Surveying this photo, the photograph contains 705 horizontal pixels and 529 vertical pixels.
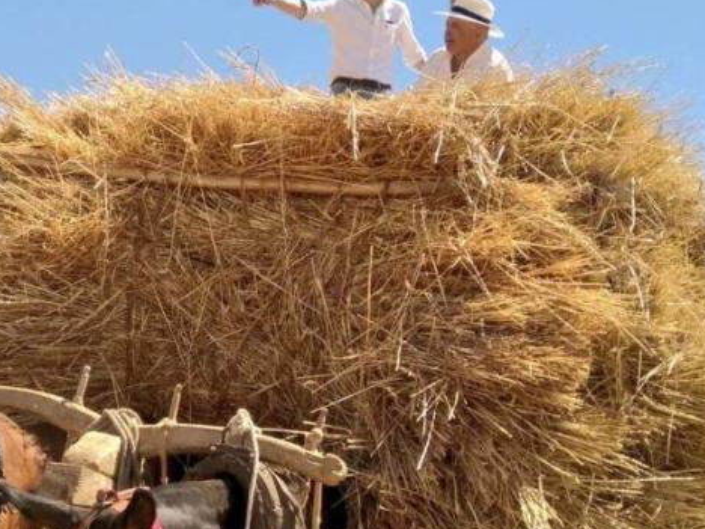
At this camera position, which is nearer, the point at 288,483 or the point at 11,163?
the point at 288,483

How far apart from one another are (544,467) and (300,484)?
0.94 metres

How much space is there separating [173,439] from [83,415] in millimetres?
379

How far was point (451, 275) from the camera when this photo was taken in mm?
3921

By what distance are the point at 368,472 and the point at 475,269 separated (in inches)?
36.3

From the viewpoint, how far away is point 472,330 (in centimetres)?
378

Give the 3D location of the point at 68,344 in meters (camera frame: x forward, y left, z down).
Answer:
(4.09, 1.25, 0.35)

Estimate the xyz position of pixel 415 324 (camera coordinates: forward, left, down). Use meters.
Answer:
(3.80, -0.25, 0.24)

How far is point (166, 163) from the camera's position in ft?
14.0

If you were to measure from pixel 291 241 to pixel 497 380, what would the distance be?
42.5 inches

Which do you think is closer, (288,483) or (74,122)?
(288,483)

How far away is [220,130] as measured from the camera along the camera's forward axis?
13.9 ft

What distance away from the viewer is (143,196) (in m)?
4.23

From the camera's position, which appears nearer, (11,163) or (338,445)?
(338,445)

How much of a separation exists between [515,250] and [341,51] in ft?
8.78

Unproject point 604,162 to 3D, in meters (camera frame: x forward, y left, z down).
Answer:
(4.36, -1.13, -0.46)

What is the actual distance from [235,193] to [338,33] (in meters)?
2.24

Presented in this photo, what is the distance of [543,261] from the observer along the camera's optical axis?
402cm

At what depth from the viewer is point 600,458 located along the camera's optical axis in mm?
3685

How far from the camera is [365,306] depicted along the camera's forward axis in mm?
3915

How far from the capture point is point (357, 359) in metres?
3.80
